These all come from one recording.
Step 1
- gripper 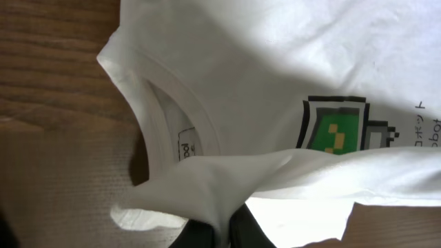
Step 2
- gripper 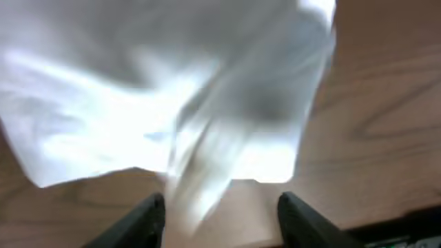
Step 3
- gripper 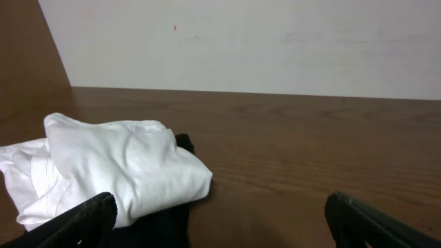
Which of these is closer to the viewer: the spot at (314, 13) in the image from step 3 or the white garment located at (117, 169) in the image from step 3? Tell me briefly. The white garment located at (117, 169) in the image from step 3, it seems.
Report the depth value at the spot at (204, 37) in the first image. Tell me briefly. The depth is 0.190 m.
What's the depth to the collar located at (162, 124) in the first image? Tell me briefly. Around 0.188 m.
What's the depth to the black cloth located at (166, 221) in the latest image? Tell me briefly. It's 0.235 m away.
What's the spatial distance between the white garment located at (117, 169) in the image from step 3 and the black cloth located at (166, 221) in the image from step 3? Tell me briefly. Close to 0.075 m.
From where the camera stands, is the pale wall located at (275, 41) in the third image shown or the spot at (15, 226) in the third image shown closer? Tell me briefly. The spot at (15, 226) in the third image shown.
